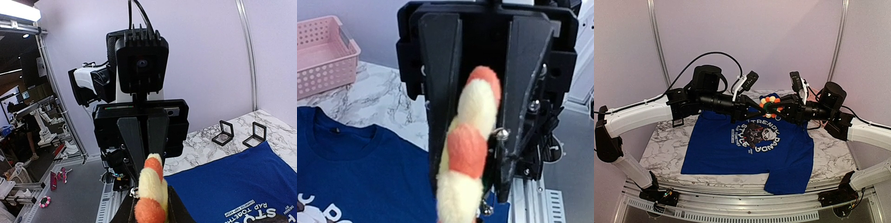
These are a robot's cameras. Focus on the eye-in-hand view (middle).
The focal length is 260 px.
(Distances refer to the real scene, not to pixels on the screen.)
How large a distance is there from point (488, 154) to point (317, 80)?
525 millimetres

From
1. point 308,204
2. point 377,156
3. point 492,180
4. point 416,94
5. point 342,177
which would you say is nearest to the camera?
point 492,180

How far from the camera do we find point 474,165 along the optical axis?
62 mm

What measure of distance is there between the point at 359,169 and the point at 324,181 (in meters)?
0.065

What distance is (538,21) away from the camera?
0.109m

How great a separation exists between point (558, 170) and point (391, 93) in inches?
16.36

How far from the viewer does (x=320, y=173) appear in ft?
1.361

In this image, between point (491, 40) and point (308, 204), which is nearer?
point (491, 40)

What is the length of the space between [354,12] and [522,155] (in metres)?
0.554

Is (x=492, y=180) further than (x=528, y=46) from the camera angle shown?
No

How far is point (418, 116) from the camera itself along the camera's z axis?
1.842 feet

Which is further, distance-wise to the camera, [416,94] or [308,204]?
[308,204]

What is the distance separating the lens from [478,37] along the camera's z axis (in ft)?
0.416

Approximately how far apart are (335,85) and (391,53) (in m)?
0.216

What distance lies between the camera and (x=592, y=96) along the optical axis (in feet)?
2.321

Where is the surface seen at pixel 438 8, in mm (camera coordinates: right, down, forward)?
(-4, -52, 126)

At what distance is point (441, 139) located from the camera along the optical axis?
0.087m

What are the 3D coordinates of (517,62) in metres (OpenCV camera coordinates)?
(0.028, -0.019, 0.099)

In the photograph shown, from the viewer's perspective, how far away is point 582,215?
46.5cm

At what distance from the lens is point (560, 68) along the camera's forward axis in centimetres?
13.5

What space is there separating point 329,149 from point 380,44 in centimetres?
36.0

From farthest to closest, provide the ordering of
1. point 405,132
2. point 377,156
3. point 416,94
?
1. point 405,132
2. point 377,156
3. point 416,94

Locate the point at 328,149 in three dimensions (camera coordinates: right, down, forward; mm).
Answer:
(-215, 72, 451)
